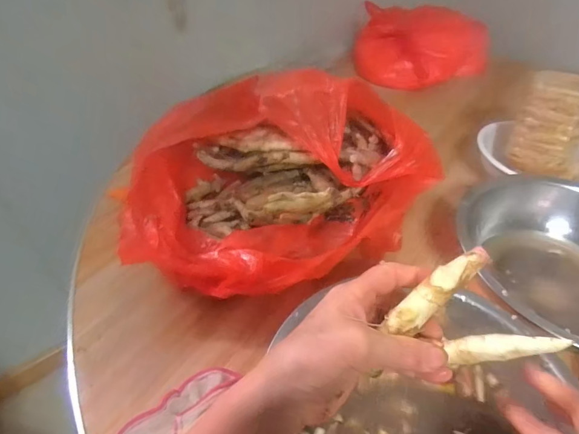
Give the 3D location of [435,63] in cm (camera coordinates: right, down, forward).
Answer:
(34.3, -36.3, 87.4)

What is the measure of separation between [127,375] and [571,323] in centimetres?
52.8

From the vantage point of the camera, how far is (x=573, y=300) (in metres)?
0.47

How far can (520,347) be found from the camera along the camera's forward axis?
0.765 feet

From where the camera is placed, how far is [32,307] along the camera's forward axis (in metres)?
0.99

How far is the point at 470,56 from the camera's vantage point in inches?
35.66

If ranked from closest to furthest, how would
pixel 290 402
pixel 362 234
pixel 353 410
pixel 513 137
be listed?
pixel 290 402, pixel 353 410, pixel 362 234, pixel 513 137

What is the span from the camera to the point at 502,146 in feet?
2.18

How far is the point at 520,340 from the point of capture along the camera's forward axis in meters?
0.24

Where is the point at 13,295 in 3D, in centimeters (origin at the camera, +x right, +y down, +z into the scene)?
(-69.7, 19.9, 93.8)

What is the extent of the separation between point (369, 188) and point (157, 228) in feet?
0.86

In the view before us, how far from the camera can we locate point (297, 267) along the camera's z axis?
396 millimetres

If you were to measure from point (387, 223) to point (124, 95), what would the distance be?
0.62 meters

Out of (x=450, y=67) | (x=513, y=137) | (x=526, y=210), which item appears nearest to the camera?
(x=526, y=210)

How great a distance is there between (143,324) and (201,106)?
0.34 m

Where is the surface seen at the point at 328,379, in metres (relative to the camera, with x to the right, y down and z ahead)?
(0.025, 0.102, 0.232)

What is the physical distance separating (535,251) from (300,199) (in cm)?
34.0

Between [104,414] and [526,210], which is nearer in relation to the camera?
[104,414]

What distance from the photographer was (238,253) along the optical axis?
39.0 centimetres

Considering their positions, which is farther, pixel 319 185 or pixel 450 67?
pixel 450 67

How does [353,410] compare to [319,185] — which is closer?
[353,410]

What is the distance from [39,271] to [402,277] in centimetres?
104.6

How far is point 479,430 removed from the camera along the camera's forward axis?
1.125 feet
